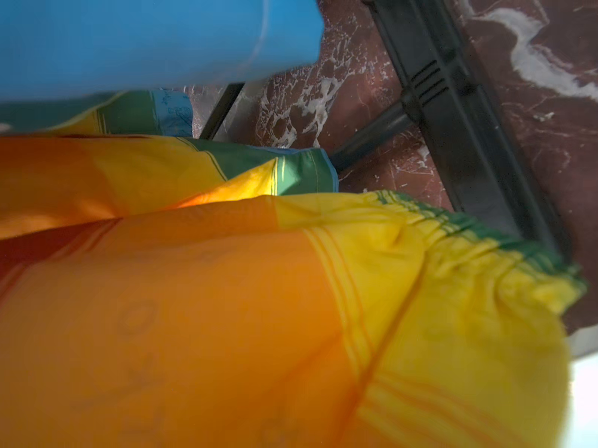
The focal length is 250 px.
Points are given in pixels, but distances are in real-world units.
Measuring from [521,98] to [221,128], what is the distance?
1.245ft

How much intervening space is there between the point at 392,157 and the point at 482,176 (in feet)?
0.269

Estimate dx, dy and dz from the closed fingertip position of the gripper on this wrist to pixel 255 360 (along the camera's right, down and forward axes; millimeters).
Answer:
(-8, -17, -31)

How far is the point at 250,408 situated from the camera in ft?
0.201

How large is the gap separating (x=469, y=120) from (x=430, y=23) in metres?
0.057

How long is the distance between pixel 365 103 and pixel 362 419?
214 mm

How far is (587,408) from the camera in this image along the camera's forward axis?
0.148 metres

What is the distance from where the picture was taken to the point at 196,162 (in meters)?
0.144

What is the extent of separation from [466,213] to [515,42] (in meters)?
0.096

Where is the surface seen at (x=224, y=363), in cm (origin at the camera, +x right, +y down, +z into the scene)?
(-1.8, 3.2, 6.1)

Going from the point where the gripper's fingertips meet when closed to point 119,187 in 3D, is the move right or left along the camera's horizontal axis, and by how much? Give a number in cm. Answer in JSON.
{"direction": "left", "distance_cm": 8.3}

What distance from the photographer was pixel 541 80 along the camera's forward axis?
0.142 m

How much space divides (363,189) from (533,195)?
0.391ft

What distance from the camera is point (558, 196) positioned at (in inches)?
5.69

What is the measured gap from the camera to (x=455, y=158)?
143mm

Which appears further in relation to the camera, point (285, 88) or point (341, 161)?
point (285, 88)

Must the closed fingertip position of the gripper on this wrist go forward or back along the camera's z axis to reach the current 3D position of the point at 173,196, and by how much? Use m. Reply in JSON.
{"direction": "forward", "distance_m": 0.032}

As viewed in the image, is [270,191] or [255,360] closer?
[255,360]

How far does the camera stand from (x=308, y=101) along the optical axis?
265mm

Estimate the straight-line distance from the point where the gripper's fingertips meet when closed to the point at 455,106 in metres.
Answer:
0.146

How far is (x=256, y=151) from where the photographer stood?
0.172m

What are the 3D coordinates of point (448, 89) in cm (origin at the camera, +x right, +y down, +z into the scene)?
(8.2, -6.9, 14.0)

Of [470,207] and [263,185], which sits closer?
[470,207]

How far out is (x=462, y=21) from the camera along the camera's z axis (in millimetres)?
162

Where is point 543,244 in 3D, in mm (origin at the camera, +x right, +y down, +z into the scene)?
(122, 10, 130)

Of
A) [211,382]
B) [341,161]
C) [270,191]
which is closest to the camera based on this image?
[211,382]

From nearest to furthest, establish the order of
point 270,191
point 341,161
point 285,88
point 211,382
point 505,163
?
point 211,382 → point 505,163 → point 270,191 → point 341,161 → point 285,88
